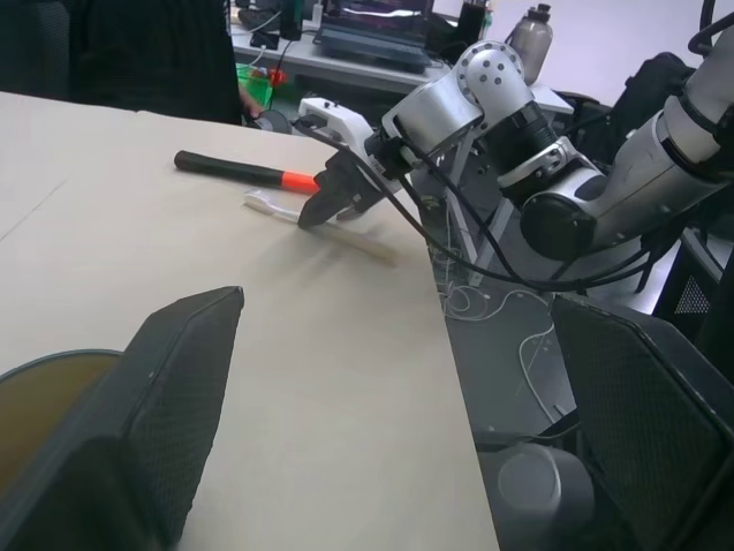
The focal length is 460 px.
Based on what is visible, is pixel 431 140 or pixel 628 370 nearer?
pixel 628 370

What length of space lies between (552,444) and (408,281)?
0.866ft

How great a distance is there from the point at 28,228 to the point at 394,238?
14.42 inches

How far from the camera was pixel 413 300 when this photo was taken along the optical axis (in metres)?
0.444

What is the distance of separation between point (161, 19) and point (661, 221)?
906 mm

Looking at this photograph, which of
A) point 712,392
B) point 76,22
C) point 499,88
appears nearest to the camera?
point 712,392

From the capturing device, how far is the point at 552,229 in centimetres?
39.5

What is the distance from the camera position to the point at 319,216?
1.548ft

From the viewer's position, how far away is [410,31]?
43.11 inches

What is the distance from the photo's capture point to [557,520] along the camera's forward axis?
1.269 ft

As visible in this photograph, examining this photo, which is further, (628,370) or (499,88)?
(499,88)

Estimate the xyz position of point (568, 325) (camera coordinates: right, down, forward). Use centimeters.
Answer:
(4.2, 1.1, 9.6)

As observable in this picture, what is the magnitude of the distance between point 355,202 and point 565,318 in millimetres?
355

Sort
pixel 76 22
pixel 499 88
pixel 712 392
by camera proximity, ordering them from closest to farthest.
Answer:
pixel 712 392, pixel 499 88, pixel 76 22

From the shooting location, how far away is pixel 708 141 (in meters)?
0.304

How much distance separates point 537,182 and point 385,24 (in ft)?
2.857

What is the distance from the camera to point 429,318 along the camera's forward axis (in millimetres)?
428

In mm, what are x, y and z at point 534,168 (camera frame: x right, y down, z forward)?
(146, -93, 400)

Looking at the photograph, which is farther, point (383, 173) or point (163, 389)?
point (383, 173)

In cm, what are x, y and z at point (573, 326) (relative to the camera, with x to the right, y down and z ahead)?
(4.3, 1.1, 9.4)

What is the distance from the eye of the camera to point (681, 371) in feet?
0.214

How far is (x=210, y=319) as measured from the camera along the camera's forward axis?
0.081 meters

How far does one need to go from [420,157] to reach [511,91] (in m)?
0.094
